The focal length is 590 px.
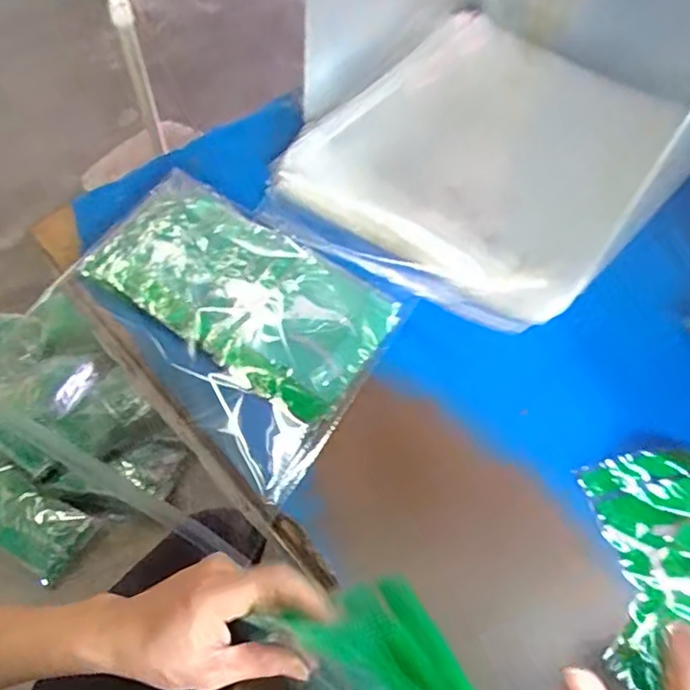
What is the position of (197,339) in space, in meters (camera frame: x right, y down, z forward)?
(-0.134, -0.003, 0.525)

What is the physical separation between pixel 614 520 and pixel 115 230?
52.9 cm

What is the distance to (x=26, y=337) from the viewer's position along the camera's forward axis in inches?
52.56

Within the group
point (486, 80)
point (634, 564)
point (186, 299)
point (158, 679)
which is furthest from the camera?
point (486, 80)

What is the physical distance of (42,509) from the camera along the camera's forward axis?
1114 millimetres

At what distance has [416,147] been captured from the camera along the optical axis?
73.7 cm

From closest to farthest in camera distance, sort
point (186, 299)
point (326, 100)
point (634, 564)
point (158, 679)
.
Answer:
point (158, 679) → point (634, 564) → point (186, 299) → point (326, 100)

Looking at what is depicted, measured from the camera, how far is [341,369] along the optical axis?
0.53 meters

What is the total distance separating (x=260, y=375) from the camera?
1.675 ft

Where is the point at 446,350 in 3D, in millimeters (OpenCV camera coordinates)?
(91, 8, 547)

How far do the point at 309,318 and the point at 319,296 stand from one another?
0.078 ft

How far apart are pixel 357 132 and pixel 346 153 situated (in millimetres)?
30

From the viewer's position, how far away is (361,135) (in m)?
0.69

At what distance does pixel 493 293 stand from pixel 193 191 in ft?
1.03

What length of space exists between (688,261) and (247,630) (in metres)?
0.53

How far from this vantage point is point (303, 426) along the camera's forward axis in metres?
0.50

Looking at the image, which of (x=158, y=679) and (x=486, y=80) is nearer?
(x=158, y=679)

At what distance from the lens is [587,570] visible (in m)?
0.44

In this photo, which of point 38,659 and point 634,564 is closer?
point 38,659

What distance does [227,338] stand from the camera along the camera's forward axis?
0.53 m

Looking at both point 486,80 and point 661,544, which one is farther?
point 486,80

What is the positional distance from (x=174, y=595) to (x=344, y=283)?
1.073 feet

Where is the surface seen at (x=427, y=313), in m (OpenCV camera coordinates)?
(0.074, -0.026, 0.561)
